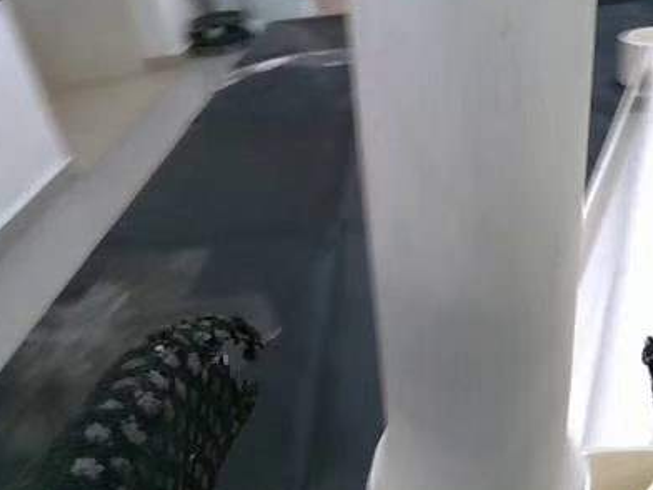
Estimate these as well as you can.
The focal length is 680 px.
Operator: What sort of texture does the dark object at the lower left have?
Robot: Rough and speckled
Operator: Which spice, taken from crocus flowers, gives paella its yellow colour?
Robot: Saffron
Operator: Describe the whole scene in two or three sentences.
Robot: A smooth white column-like object stands upright in the foreground, in front of a long dark surface that stretches away into the background. A black, speckled, rough-textured shape pokes in at the lower left, and pale floor and walls are visible beyond. The view is somewhat blurry.
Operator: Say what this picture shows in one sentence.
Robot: It is a blurry close-up of a white, column-like object in front of a long dark surface, with a dark textured shape at the lower left.
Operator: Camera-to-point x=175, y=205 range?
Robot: That's 39.8 cm.
